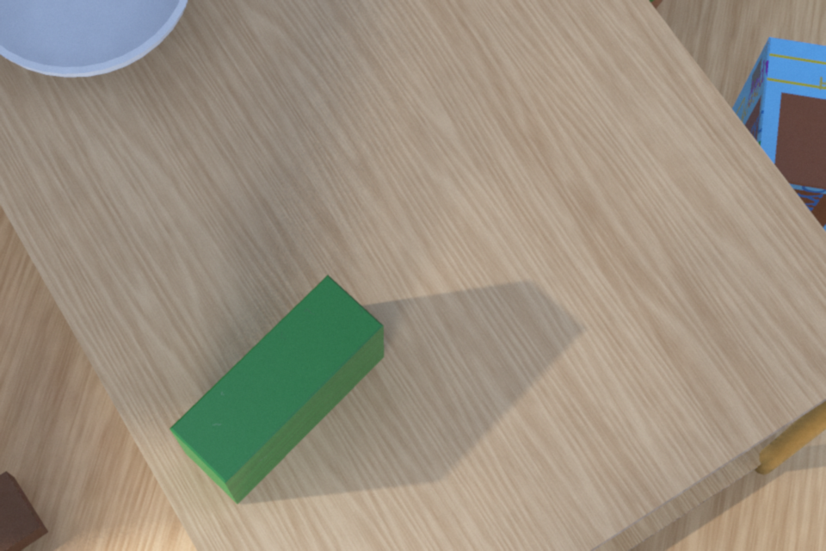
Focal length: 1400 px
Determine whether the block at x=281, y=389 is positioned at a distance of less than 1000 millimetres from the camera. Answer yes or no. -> Yes.
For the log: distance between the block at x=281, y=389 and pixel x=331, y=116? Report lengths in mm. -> 135 millimetres.
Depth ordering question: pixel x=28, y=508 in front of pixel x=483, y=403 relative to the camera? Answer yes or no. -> No.
